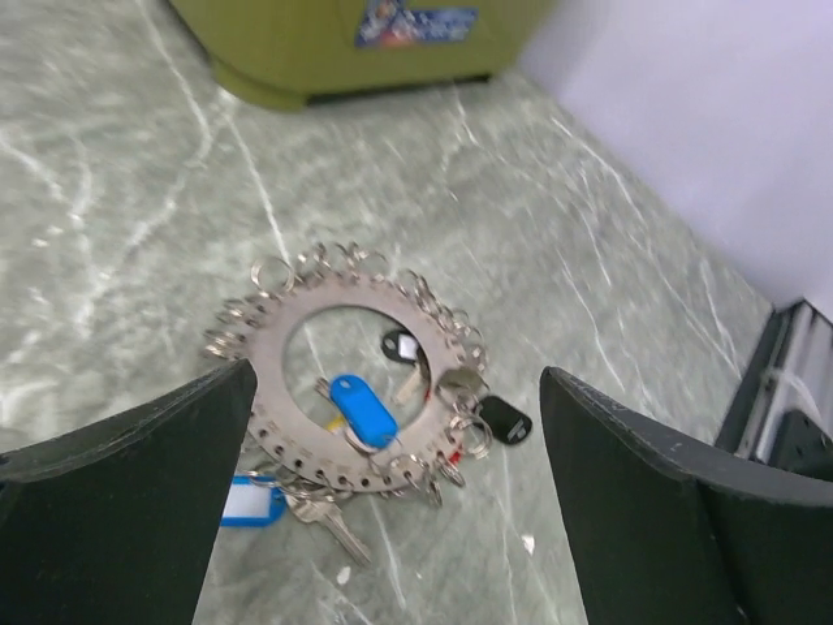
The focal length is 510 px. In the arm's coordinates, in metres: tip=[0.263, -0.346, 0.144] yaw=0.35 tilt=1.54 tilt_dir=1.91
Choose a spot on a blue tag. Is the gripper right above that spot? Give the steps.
Blue tag: pixel (253, 507)
Spot straight below the gripper: (296, 500)
Gap right in the picture ≈ -0.019 m
Gap up in the picture ≈ -0.006 m
Picture right, in the arm's axes = (cos(yaw), sin(yaw)) = (cos(0.35), sin(0.35)) = (0.939, 0.343)
Picture up, in the arm's axes = (-sin(yaw), cos(yaw)) = (-0.343, 0.939)
Move = gap right × picture right + gap up × picture up = -0.019 × (0.939, 0.343) + (-0.006) × (-0.343, 0.939) = (-0.016, -0.012) m
Goal = tip + move = (0.263, -0.346) + (-0.016, -0.012) = (0.247, -0.358) m
Length of the move = √((-0.016)² + (-0.012)²) = 0.02000 m
Lined up (within 0.02 m)? 0.02000 ≥ 0.02, so no
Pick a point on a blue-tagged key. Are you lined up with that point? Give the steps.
Blue-tagged key: pixel (366, 413)
Spot straight below the gripper: (296, 500)
Gap right in the picture ≈ 0.027 m
Gap up in the picture ≈ 0.045 m
Picture right, in the arm's axes = (cos(yaw), sin(yaw)) = (cos(0.35), sin(0.35)) = (0.939, 0.343)
Picture up, in the arm's axes = (-sin(yaw), cos(yaw)) = (-0.343, 0.939)
Move = gap right × picture right + gap up × picture up = 0.027 × (0.939, 0.343) + 0.045 × (-0.343, 0.939) = (0.010, 0.052) m
Goal = tip + move = (0.263, -0.346) + (0.010, 0.052) = (0.273, -0.294) m
Length of the move = √(0.010² + 0.052²) = 0.053 m
Lined up (within 0.02 m)? 0.053 ≥ 0.02, so no
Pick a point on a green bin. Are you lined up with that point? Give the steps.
Green bin: pixel (281, 52)
Spot straight below the gripper: (296, 500)
Gap right in the picture ≈ -0.066 m
Gap up in the picture ≈ 0.266 m
Picture right, in the arm's axes = (cos(yaw), sin(yaw)) = (cos(0.35), sin(0.35)) = (0.939, 0.343)
Picture up, in the arm's axes = (-sin(yaw), cos(yaw)) = (-0.343, 0.939)
Move = gap right × picture right + gap up × picture up = -0.066 × (0.939, 0.343) + 0.266 × (-0.343, 0.939) = (-0.153, 0.227) m
Goal = tip + move = (0.263, -0.346) + (-0.153, 0.227) = (0.110, -0.119) m
Length of the move = √((-0.153)² + 0.227²) = 0.274 m
Lined up (within 0.02 m)? 0.274 ≥ 0.02, so no
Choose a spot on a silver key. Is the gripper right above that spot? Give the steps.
Silver key: pixel (326, 513)
Spot straight below the gripper: (296, 500)
Gap right in the picture ≈ 0.016 m
Gap up in the picture ≈ -0.004 m
Picture right, in the arm's axes = (cos(yaw), sin(yaw)) = (cos(0.35), sin(0.35)) = (0.939, 0.343)
Picture up, in the arm's axes = (-sin(yaw), cos(yaw)) = (-0.343, 0.939)
Move = gap right × picture right + gap up × picture up = 0.016 × (0.939, 0.343) + (-0.004) × (-0.343, 0.939) = (0.016, 0.002) m
Goal = tip + move = (0.263, -0.346) + (0.016, 0.002) = (0.279, -0.344) m
Length of the move = √(0.016² + 0.002²) = 0.016 m
Lined up (within 0.02 m)? 0.016 < 0.02, so yes
